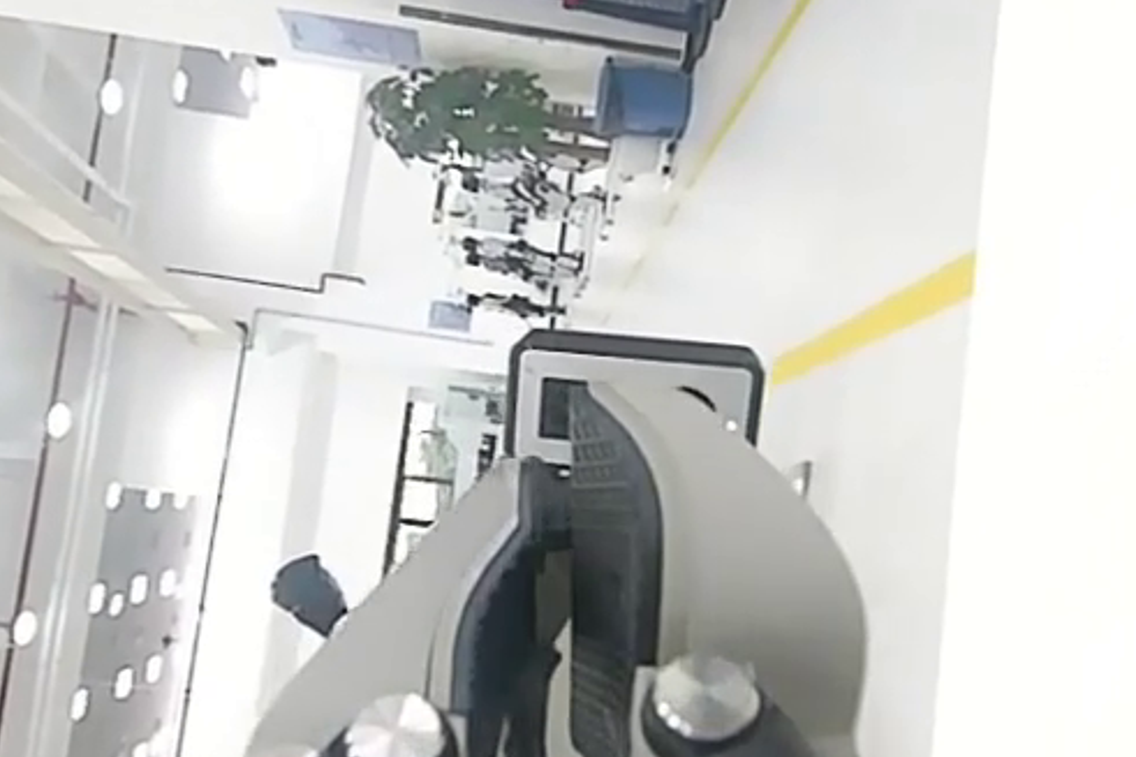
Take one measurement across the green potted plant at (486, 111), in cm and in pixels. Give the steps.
Actual size ≈ 112.3 cm
Edge pixels: (371, 118), (554, 107)
Size in the image = √((554 − 371)² + (118 − 107)²) = 183 px
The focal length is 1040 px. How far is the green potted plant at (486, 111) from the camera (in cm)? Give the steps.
Depth = focal length × actual size ÷ size in the image = 1040 × 112.3 ÷ 183 = 638.2 cm
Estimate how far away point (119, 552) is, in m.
7.33
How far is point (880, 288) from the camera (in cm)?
271.9
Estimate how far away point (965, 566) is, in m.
0.60
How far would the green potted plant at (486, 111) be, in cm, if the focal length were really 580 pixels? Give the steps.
Depth = focal length × actual size ÷ size in the image = 580 × 112.3 ÷ 183 = 355.9 cm
